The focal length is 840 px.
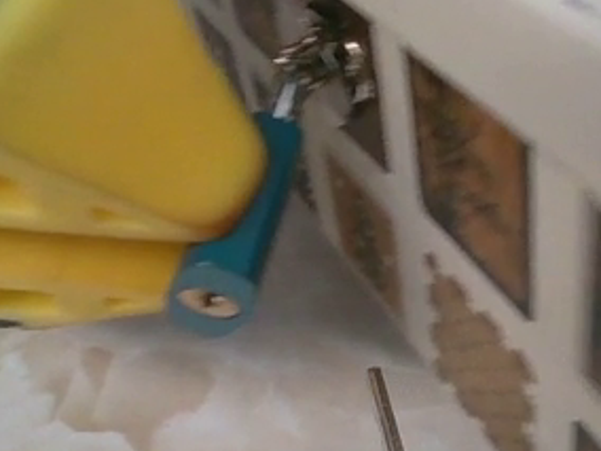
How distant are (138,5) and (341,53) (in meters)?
0.037

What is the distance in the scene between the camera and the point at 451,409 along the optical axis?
165mm

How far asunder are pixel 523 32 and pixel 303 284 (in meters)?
0.136

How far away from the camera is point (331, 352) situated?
0.187 metres

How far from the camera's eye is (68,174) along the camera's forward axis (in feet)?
0.296

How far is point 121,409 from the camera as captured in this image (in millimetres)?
194

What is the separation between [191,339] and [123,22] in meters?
0.120

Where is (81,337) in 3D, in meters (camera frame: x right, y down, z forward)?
(-0.054, 0.028, 0.216)

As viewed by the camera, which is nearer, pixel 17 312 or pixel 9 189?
pixel 9 189

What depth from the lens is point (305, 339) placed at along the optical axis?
0.629ft

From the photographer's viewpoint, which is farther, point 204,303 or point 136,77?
point 204,303

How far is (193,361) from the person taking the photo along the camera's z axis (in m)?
0.198

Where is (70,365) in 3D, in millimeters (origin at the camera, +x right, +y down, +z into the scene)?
(-55, 34, 210)

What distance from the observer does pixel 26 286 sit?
0.407 ft

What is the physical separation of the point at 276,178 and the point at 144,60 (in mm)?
26

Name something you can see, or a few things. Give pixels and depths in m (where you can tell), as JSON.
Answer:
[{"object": "padlock", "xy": [252, 225], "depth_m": 0.111}, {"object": "key", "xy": [396, 445]}]

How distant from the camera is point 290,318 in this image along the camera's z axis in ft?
0.648
